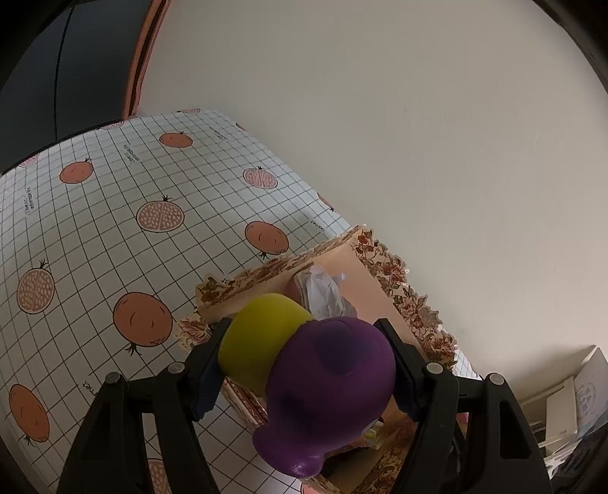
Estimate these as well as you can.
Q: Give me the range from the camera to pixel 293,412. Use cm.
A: 6.7 cm
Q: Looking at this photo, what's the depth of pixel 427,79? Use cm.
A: 30.5 cm
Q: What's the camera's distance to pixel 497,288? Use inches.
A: 15.5 in
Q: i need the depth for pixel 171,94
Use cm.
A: 66.9 cm
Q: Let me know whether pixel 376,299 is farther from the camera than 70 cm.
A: No
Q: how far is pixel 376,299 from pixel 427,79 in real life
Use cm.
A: 43.4 cm
